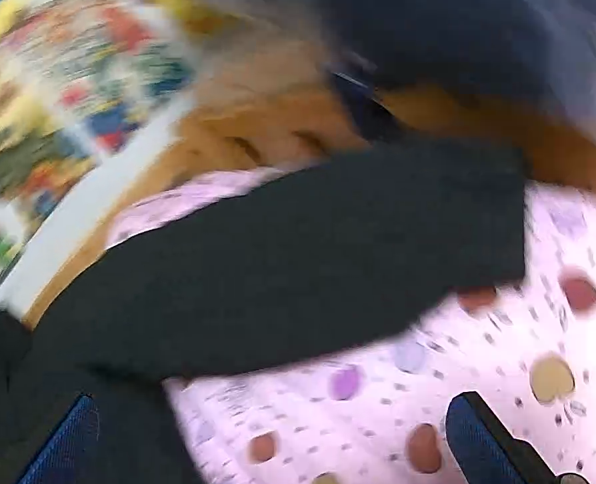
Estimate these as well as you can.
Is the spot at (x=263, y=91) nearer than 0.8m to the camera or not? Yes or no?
Yes.

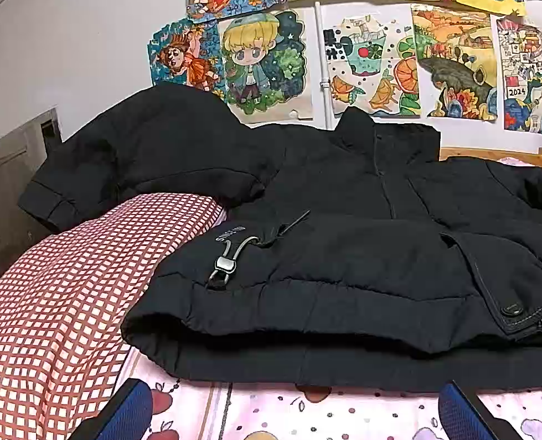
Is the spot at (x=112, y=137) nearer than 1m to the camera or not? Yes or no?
Yes.

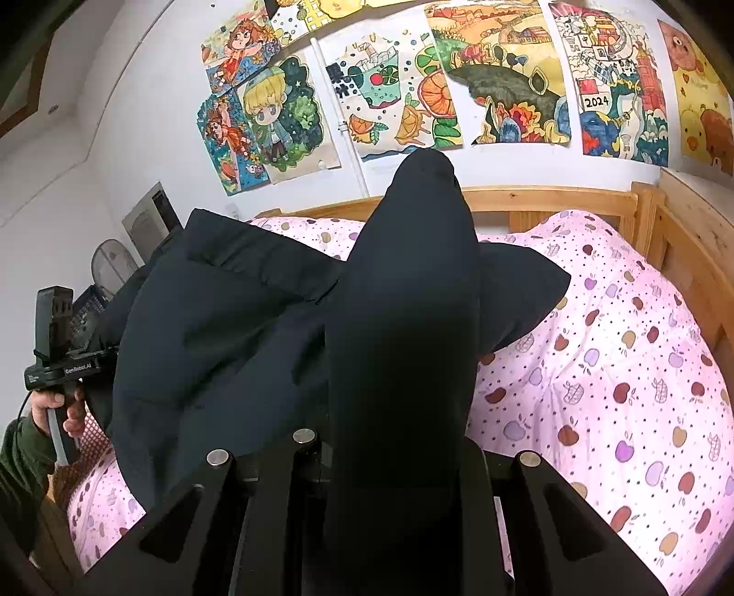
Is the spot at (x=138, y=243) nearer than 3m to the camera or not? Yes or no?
Yes.

